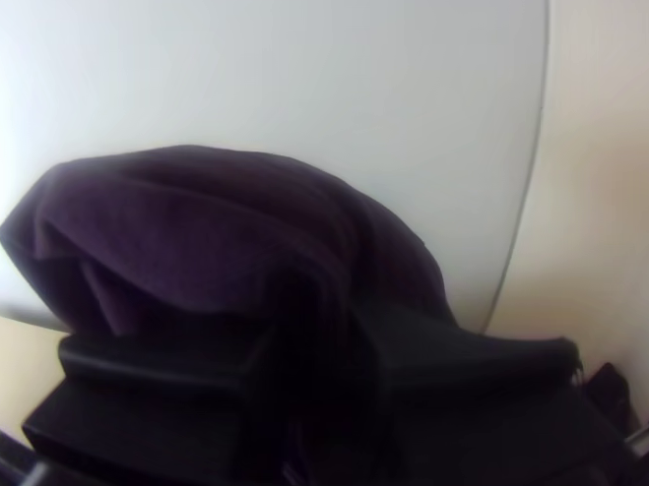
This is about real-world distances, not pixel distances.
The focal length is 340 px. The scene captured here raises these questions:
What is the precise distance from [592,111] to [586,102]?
0.019m

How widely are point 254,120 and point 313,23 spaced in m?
0.171

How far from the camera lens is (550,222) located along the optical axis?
1.854ft

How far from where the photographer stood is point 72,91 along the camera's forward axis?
0.423 m

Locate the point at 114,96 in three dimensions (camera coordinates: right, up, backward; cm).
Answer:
(-34.6, 23.1, -43.9)

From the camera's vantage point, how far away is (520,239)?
0.629m

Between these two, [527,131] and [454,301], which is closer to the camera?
[527,131]

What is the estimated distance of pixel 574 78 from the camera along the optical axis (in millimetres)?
406

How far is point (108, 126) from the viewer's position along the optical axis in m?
0.463

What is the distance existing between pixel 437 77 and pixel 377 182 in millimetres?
198

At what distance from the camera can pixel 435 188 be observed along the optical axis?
557mm

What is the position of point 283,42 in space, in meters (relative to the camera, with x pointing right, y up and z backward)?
(-0.059, 0.282, -0.417)

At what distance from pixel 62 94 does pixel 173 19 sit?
258mm

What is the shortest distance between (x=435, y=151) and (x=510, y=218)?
0.234 meters

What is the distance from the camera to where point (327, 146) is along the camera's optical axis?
1.660ft

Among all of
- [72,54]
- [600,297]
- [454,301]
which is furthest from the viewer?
[454,301]

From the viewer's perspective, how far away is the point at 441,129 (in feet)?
1.631

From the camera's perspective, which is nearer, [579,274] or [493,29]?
[493,29]

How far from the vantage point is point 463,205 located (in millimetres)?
579

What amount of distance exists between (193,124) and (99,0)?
289 millimetres

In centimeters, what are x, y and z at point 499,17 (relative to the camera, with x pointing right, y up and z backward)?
(28.0, 34.5, -38.9)

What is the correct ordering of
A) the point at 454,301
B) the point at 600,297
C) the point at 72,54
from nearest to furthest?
1. the point at 72,54
2. the point at 600,297
3. the point at 454,301

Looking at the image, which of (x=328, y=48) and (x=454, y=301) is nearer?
(x=328, y=48)
